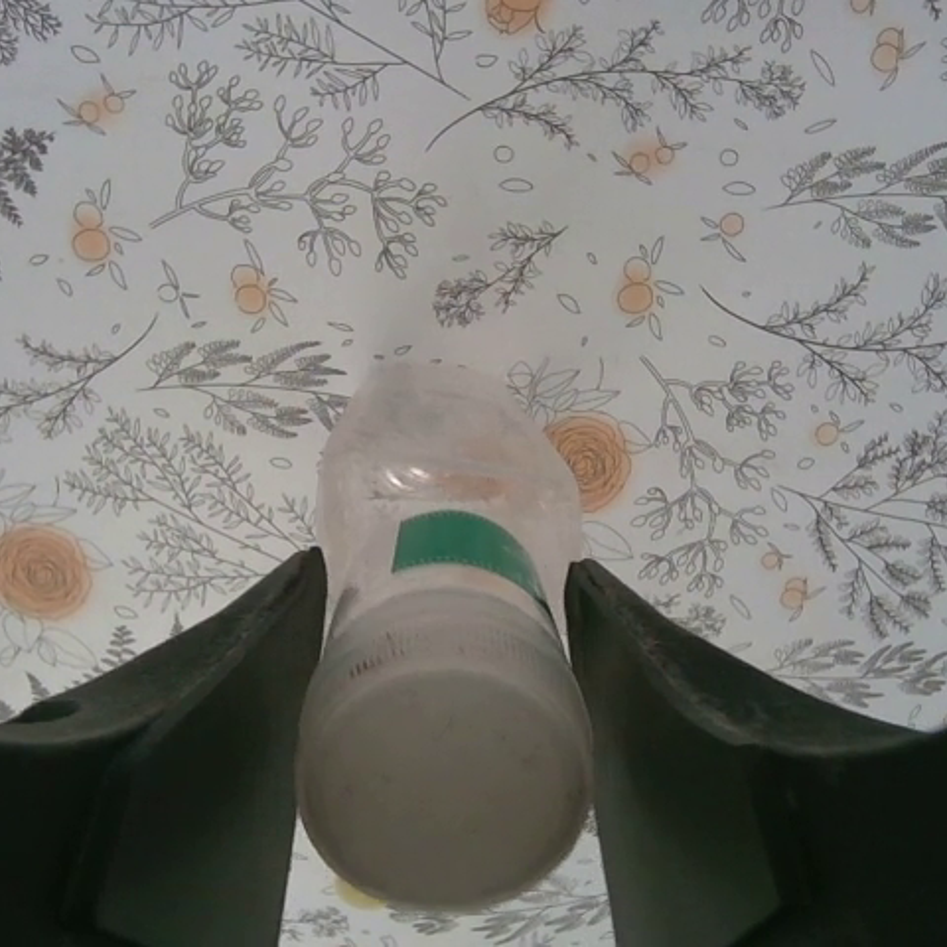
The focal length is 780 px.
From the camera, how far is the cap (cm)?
Approx. 10.4 cm
